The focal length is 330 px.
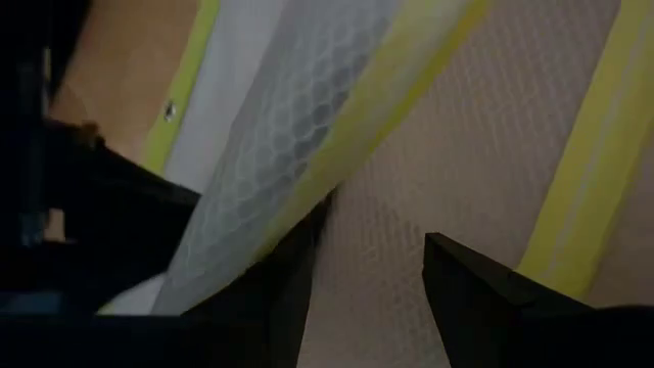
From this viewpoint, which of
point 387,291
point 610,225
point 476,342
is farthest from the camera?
point 387,291

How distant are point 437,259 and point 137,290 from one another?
11.5 cm

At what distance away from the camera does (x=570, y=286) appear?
0.098 metres

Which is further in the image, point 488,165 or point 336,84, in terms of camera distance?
point 488,165

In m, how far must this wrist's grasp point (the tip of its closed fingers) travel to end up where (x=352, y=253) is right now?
0.035

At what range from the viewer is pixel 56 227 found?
11.7 cm

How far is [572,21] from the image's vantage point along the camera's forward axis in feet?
0.361

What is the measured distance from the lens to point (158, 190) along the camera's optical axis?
0.136 meters

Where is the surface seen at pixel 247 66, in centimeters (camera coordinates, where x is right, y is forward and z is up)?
(-4.9, 19.7, 7.2)

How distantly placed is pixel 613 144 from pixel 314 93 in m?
0.092

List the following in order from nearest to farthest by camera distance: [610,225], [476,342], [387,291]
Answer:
1. [476,342]
2. [610,225]
3. [387,291]

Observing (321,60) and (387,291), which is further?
(387,291)

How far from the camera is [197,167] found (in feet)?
0.699

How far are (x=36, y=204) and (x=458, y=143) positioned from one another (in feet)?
0.487

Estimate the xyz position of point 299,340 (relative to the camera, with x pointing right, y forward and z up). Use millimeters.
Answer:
(-8, 86, -40)

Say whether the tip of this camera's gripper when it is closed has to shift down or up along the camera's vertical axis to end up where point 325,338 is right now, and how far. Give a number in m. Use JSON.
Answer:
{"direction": "down", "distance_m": 0.047}

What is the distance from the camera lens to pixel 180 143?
22.9 centimetres

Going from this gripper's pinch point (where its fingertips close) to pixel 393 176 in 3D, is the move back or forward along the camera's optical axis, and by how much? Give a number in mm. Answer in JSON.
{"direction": "forward", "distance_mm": 28}

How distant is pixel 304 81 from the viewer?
0.074m

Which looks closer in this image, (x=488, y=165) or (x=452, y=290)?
(x=452, y=290)

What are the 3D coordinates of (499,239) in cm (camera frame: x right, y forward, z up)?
(5.7, 11.1, -1.8)

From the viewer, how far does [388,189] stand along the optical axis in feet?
0.453

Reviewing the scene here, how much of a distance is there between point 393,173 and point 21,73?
0.410 feet

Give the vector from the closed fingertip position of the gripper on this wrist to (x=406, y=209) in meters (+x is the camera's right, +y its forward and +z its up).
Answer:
(0.020, 0.023, 0.010)

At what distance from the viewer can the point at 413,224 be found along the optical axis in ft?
0.425

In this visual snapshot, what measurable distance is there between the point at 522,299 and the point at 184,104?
23.4 centimetres

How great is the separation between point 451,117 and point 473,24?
0.038 meters
